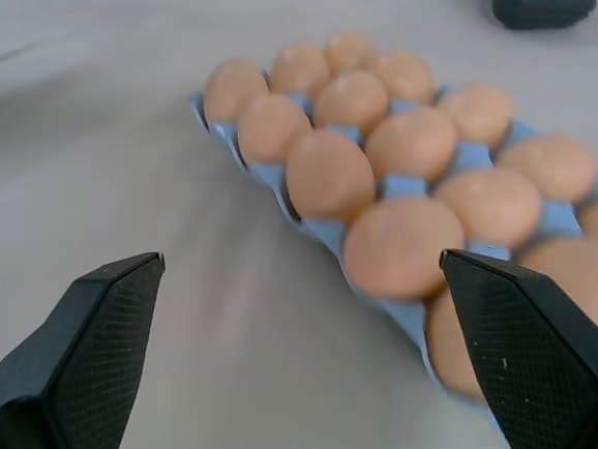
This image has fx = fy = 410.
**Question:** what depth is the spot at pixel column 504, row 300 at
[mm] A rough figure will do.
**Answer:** 77 mm.

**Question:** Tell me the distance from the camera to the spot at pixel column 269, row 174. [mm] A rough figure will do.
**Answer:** 188 mm.

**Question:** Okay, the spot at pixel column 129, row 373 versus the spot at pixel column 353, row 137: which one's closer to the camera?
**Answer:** The spot at pixel column 129, row 373.

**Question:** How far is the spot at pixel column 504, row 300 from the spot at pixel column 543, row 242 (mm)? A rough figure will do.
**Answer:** 98 mm.

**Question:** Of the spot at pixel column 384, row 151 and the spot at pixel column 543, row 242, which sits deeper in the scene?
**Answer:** The spot at pixel column 384, row 151.

